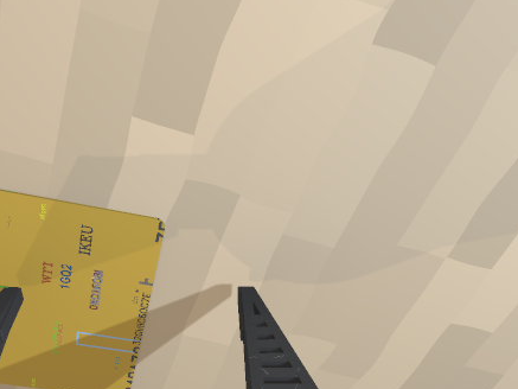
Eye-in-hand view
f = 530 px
- How far to go forward till I'm level with the spot at pixel column 268, row 165? Use cm.
- Around 0.5 cm forward.
- Test item: indicate whether the card is located left or right of the gripper.
- That's left.
- How far should you strafe to line up with the spot at pixel column 272, row 287? Use cm.
- Probably 4.6 cm to the right.
- In this wrist-cam shot, is the spot at pixel column 268, row 165 right of the fingers? True or false?
- true
